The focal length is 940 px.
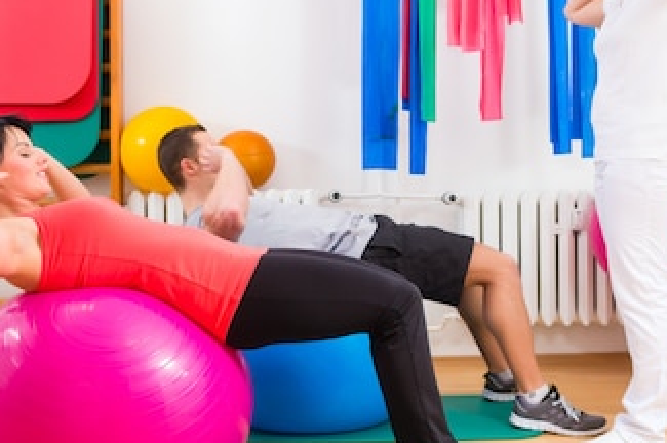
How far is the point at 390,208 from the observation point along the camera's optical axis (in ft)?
12.4

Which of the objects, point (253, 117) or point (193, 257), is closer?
point (193, 257)

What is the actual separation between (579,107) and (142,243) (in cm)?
220

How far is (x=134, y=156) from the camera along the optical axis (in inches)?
134

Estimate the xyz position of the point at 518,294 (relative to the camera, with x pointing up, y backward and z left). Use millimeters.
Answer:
(-209, -2719, -532)

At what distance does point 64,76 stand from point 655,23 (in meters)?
2.10

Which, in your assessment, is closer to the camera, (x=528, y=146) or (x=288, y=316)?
(x=288, y=316)

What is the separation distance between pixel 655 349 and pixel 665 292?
143mm

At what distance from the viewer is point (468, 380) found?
3.40 metres

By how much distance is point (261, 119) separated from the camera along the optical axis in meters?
3.81

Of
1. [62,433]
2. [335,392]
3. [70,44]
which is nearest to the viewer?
[62,433]

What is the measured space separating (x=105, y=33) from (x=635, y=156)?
219cm

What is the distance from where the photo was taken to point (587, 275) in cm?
371

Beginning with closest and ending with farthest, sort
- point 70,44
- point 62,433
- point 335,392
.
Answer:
point 62,433, point 335,392, point 70,44

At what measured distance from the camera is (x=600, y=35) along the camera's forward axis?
7.83 feet

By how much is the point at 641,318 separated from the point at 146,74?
2.26 m

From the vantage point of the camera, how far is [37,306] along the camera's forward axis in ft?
5.49

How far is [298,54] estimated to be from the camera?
3.82m

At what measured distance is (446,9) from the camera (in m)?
3.77

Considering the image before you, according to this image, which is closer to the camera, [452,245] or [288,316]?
[288,316]

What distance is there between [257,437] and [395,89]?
57.5 inches

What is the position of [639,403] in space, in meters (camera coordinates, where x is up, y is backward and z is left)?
(-0.45, -2.33, -0.75)

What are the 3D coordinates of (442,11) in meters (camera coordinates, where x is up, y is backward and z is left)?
(0.86, -3.81, -0.44)
